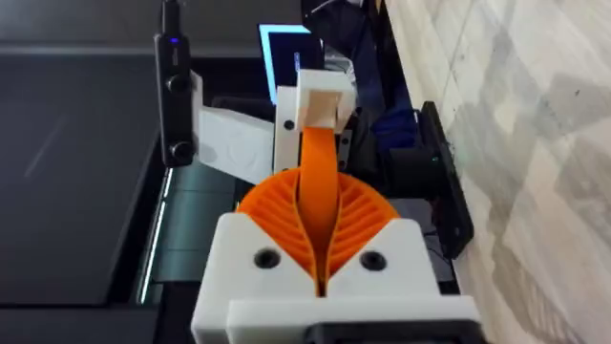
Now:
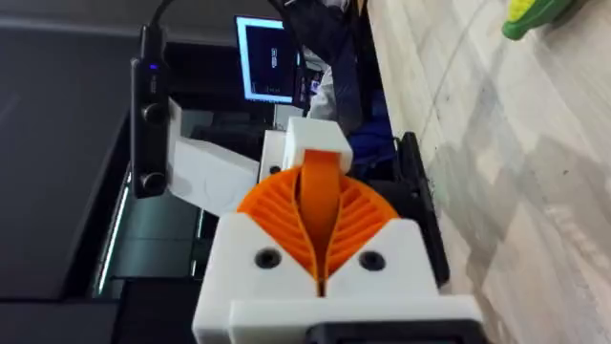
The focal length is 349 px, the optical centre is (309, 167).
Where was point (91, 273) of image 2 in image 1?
[134, 278]
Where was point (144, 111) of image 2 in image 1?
[168, 82]
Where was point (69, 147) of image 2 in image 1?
[110, 160]
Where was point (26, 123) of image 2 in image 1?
[71, 140]
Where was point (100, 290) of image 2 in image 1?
[143, 295]
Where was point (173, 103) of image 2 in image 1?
[194, 75]
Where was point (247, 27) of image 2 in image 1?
[270, 33]
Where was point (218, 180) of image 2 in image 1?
[236, 143]
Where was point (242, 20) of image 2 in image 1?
[264, 27]
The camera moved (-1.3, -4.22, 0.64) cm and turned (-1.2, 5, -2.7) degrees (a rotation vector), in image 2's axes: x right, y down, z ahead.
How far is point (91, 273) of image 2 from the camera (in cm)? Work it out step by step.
Match in image 1: (134, 278)
Lens distortion: small
With the camera's turn undone = (134, 278) rotated by (1.2, -5, 2.7) degrees = (90, 266)
Disparity in y = 266 - 273 = -7 px, too small to triangulate
Depth by eye ≈ 235.5 cm
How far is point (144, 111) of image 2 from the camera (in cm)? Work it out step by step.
Match in image 1: (168, 82)
Lens distortion: small
With the camera's turn undone = (168, 82) rotated by (1.2, -5, 2.7) degrees = (135, 63)
Disparity in y = 63 - 111 = -48 px
Pixels from centre = 63 - 167 = -104 px
Depth = (focal length · move down - pixels from centre · move ahead) / disparity = (349 · (-4.22) - (-104) · 0.64) / (-48) = (-1472.78 - (-66.56)) / (-48) = -1406.22 / (-48) = 29.3 cm
